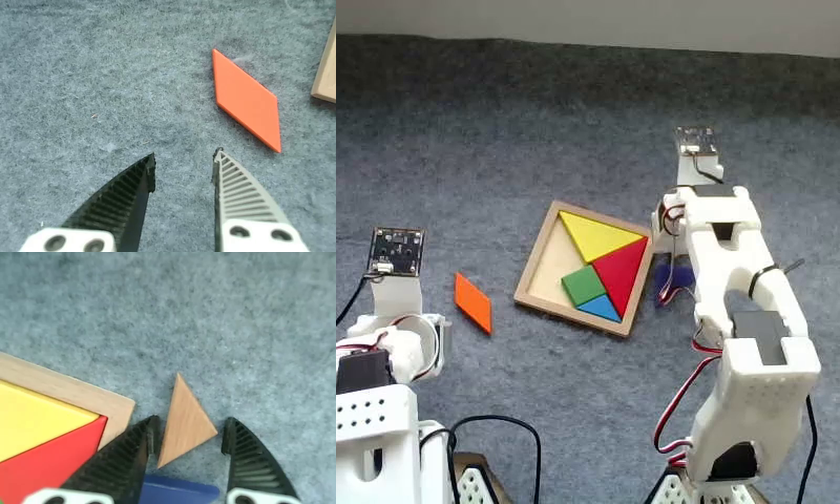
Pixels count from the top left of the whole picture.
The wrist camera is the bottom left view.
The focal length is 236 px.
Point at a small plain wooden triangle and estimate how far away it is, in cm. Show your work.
Pixel: (187, 419)
Edges: (167, 420), (216, 430)
Span in the image = sqrt((216 - 167)^2 + (430 - 420)^2) = 50 px
Actual span: about 2.4 cm
Distance from the camera = focal length * actual span / span in the image = 236 * 2.4 / 50 = 11.3 cm
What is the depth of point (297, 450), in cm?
12.1
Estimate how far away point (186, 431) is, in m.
0.111
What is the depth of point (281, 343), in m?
0.112
